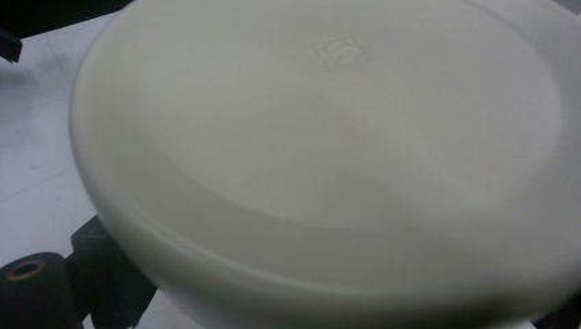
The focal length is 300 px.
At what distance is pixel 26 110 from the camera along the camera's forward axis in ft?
0.927

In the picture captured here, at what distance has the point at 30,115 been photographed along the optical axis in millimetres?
276

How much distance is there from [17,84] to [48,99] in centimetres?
5.4

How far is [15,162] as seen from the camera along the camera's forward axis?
9.45 inches

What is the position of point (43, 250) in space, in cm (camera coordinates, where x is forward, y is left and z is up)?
(19.1, 15.9, -5.6)

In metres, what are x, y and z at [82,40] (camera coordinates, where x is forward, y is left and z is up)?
(0.358, 0.251, 0.150)

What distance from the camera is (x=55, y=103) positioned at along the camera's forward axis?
0.286 metres

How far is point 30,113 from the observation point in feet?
0.916

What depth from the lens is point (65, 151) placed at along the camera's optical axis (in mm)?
246

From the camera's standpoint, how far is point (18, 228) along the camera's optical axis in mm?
202

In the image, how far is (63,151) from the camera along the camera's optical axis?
0.246 meters

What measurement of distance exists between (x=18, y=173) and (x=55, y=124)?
5.5 cm
